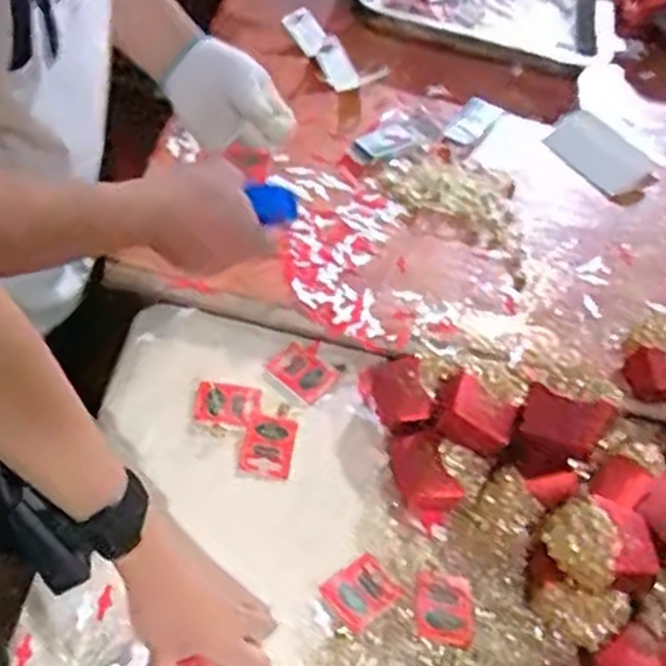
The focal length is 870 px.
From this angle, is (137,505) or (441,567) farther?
(441,567)

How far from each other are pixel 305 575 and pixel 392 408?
18.3 cm

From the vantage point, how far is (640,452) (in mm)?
757

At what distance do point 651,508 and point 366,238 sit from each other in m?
0.395

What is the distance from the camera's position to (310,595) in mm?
684

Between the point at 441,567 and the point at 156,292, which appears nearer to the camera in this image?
the point at 441,567

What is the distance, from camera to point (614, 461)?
0.748 m

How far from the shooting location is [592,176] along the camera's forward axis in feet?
3.640

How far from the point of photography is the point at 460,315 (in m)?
0.896

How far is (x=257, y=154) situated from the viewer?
0.833 metres

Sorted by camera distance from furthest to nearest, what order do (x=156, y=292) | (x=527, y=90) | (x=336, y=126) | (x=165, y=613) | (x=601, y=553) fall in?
(x=527, y=90), (x=336, y=126), (x=156, y=292), (x=601, y=553), (x=165, y=613)

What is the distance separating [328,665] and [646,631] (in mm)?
246

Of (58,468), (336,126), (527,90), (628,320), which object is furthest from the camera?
(527,90)

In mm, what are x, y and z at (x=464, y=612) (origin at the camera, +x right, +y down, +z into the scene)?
(107, 228, 706)

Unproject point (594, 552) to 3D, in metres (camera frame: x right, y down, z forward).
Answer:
(0.200, 0.170, 0.680)

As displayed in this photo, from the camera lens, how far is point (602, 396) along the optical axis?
0.760 meters

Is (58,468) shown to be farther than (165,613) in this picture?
No

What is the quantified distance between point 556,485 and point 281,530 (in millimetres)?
227

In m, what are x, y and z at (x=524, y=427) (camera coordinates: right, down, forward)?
(0.167, 0.084, 0.777)

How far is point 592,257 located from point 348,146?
30.5 centimetres

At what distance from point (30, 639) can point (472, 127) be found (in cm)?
81.3

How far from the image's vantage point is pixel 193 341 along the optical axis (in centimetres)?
82.1

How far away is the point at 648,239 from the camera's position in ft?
3.452
